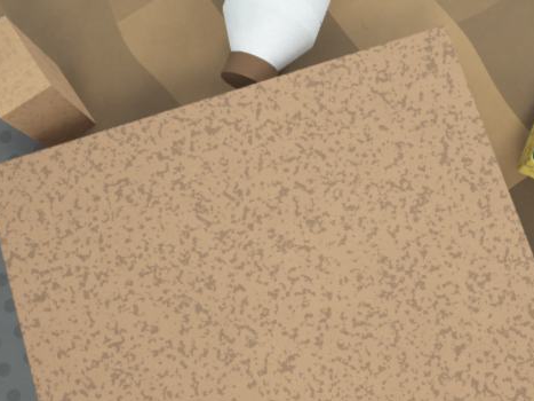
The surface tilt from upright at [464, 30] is 90 deg.
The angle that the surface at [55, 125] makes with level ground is 90 deg.
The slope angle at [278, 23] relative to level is 39 deg.
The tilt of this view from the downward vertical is 11 deg.
